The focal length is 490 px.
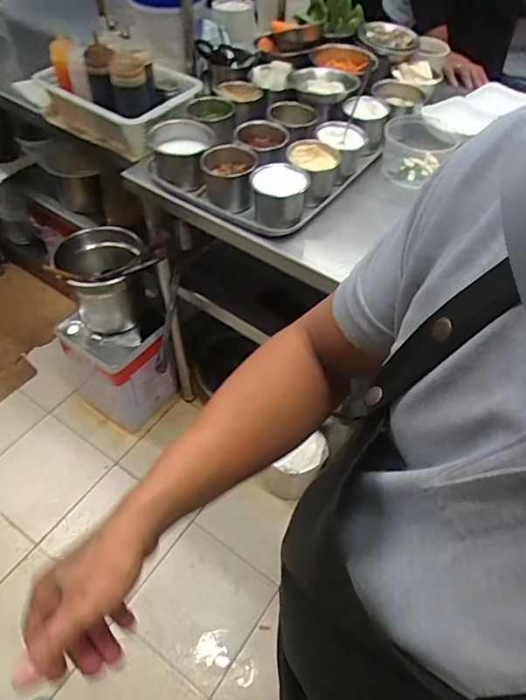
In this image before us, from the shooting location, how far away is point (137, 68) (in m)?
1.022

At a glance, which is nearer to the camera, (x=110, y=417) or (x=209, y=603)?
(x=209, y=603)

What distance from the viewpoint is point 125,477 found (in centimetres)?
151.5

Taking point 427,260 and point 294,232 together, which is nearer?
point 427,260

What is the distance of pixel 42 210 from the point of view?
153.6cm

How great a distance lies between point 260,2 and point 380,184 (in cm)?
75.7

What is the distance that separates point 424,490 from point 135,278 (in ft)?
3.655

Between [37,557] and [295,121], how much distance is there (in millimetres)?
1280

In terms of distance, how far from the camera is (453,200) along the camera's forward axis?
0.290 meters

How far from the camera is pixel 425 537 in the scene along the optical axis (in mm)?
283

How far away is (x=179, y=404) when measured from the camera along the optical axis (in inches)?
65.71

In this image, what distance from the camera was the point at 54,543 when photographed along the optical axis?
136.9 centimetres

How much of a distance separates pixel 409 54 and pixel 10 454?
1574 millimetres

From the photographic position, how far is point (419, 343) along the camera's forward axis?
0.967ft

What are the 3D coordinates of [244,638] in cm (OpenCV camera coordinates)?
(-4.8, 73.6, 125.5)

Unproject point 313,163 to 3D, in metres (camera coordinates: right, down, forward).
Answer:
(0.096, -0.356, 0.941)

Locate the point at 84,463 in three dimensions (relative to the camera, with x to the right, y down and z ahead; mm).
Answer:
(-536, 340, 1478)

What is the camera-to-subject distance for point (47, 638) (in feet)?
1.112

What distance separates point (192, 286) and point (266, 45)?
639 millimetres

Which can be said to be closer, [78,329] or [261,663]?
[261,663]

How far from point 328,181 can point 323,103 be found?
239 mm

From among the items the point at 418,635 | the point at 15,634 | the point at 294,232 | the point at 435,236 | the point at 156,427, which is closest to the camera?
the point at 418,635

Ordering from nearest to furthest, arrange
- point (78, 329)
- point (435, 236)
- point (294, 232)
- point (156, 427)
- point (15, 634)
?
point (435, 236) < point (294, 232) < point (15, 634) < point (78, 329) < point (156, 427)
